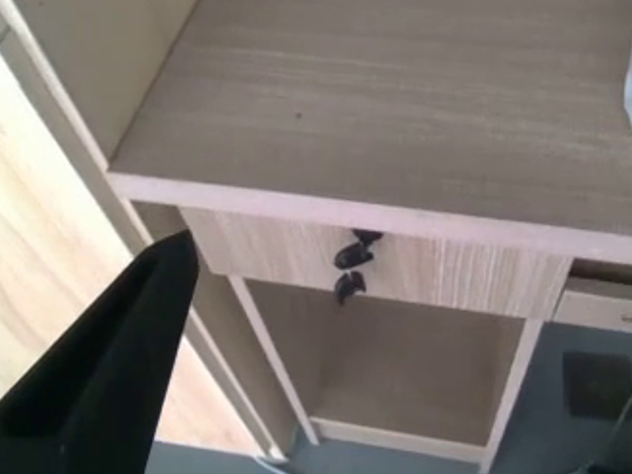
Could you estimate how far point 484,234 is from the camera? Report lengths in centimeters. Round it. 40
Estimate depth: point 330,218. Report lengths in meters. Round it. 0.42
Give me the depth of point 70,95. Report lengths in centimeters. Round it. 41
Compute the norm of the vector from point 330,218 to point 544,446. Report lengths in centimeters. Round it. 77
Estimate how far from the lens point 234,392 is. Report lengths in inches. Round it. 31
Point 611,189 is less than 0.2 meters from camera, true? no
